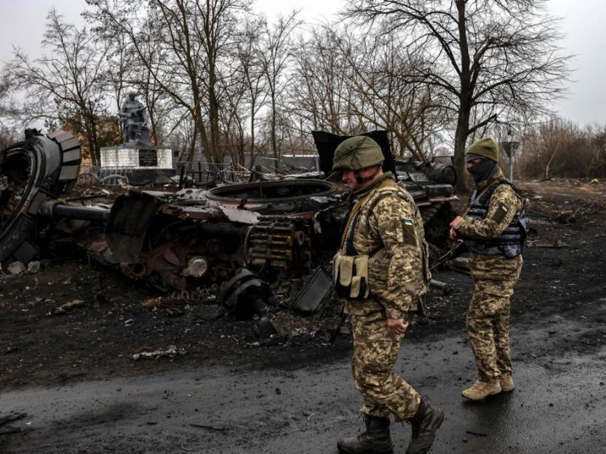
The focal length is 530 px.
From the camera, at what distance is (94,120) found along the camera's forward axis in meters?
26.6

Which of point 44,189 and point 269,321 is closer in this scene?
point 269,321

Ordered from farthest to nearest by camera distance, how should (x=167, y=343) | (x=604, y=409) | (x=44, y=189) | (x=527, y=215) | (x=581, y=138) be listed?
(x=581, y=138) > (x=527, y=215) > (x=44, y=189) > (x=167, y=343) > (x=604, y=409)

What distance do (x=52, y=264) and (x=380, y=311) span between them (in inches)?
315

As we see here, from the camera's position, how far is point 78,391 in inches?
168

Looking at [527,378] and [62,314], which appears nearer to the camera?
[527,378]

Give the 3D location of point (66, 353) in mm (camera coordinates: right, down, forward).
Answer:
(-2299, 1234, 5287)

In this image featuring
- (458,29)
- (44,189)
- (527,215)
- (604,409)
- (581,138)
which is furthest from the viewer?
(581,138)

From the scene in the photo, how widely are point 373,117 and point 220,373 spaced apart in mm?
22089

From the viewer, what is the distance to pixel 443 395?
3846mm

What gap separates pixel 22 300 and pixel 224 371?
430 centimetres

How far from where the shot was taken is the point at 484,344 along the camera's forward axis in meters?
3.66

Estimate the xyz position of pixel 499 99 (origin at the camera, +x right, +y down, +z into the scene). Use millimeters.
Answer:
(7044, -4592, 18643)

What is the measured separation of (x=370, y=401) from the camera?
9.59 ft

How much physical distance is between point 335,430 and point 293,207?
162 inches

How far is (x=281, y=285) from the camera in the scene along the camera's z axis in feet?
21.5

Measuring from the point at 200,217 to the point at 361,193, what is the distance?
426cm

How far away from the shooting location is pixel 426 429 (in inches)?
115

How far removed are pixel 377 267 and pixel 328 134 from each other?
5.13 m

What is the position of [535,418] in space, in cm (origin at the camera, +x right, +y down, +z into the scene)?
(152, 126, 340)

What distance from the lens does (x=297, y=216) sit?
6.67 metres

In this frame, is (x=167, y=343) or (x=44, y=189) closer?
(x=167, y=343)

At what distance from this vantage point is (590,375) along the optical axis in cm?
412
